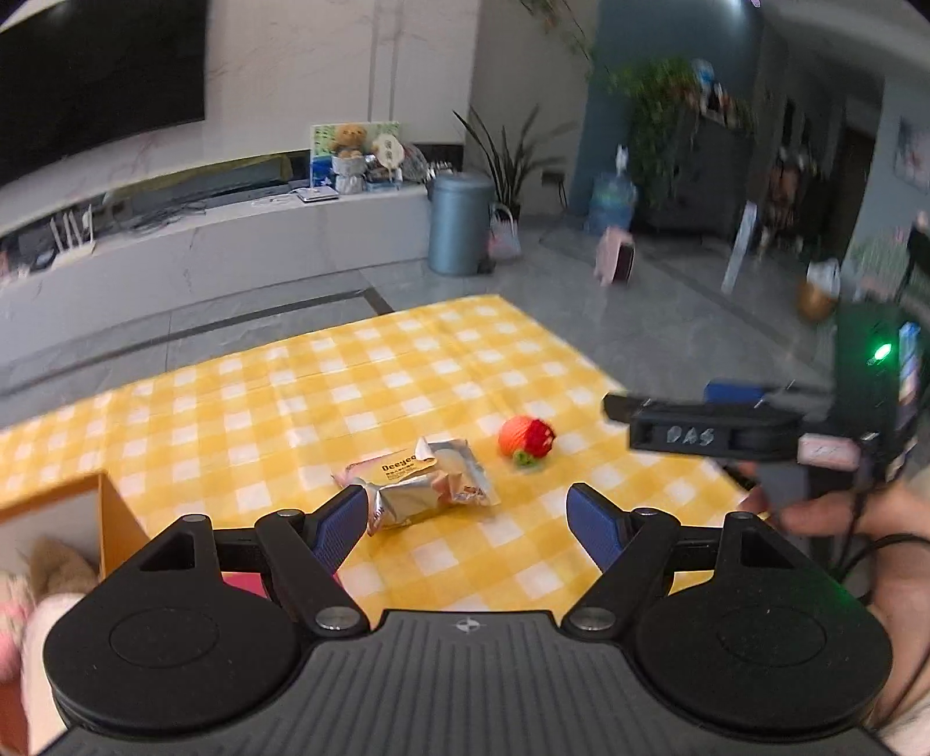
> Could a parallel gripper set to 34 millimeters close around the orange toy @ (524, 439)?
no
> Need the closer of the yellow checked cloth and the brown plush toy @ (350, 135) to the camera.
the yellow checked cloth
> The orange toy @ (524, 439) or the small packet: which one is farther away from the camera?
the orange toy
